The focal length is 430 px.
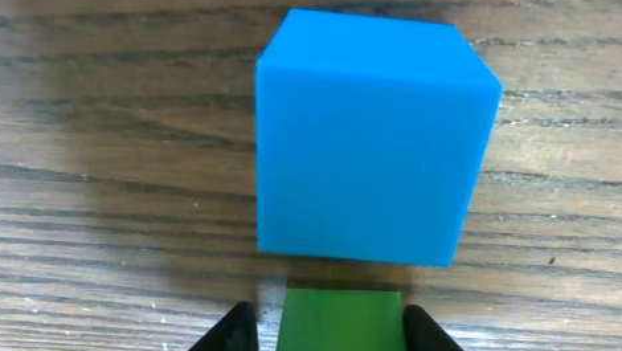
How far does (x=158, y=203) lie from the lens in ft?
0.29

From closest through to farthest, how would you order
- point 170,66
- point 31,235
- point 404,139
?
1. point 404,139
2. point 170,66
3. point 31,235

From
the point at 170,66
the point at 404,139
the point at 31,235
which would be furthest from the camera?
the point at 31,235

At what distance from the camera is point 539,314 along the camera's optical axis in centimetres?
9.7

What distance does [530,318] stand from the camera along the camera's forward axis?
0.10 m

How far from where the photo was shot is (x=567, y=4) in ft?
0.21

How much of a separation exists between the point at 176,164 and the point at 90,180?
0.062 feet

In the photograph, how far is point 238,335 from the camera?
3.13 inches

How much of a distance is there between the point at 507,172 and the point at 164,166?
6.5 centimetres

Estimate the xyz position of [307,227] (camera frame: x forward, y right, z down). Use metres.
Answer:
(0.056, 0.000, 0.007)

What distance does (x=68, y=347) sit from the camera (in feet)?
0.38

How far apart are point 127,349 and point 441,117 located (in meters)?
0.10

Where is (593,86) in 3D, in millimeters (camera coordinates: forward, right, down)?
(70, 47, -15)

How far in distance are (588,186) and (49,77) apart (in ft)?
0.33

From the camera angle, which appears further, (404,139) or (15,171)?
(15,171)

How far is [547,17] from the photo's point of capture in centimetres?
6.6

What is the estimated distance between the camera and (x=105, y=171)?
0.285ft

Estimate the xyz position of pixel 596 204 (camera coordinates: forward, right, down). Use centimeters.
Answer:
(8.1, 5.5, 0.6)

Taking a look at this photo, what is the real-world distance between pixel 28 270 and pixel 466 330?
103 millimetres

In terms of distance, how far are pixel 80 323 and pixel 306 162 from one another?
9.1 cm

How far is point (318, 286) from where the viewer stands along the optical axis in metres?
0.10

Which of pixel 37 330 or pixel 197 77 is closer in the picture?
pixel 197 77

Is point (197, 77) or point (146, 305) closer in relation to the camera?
point (197, 77)
